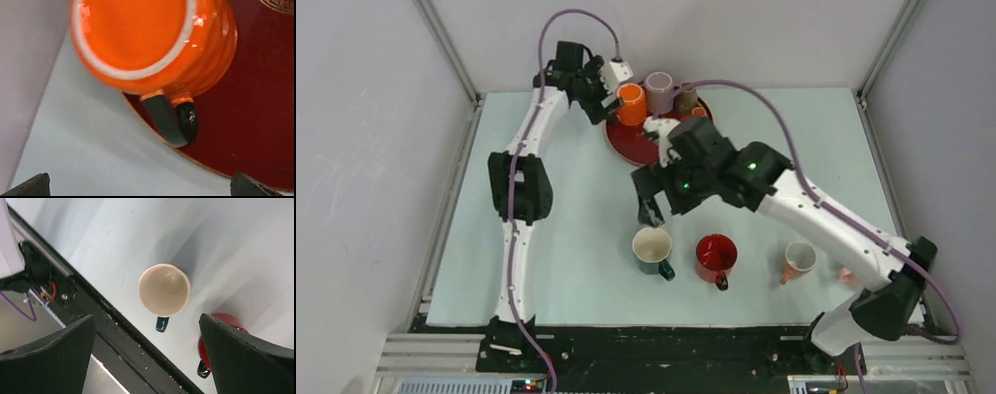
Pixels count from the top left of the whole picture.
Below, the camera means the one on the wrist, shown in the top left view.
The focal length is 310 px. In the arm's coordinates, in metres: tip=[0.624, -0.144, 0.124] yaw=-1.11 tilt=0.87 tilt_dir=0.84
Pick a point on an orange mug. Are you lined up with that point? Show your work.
Orange mug: pixel (150, 17)
Where the gripper would land if lowered straight down: (186, 154)
Error right in the image ≈ 0.001 m
Error up in the image ≈ 0.078 m
Image right, in the arm's axes = (cos(yaw), sin(yaw)) = (cos(-1.11), sin(-1.11)) = (0.445, -0.896)
Image up, in the arm's axes = (-sin(yaw), cos(yaw)) = (0.896, 0.445)
Move = error right · image right + error up · image up = 0.001 · (0.445, -0.896) + 0.078 · (0.896, 0.445) = (0.070, 0.034) m
Goal = tip + move = (0.624, -0.144) + (0.070, 0.034) = (0.694, -0.110) m
Distance to move = √(0.070² + 0.034²) = 0.078 m
Lined up (within 0.02 m)? 0.078 ≥ 0.02, so no
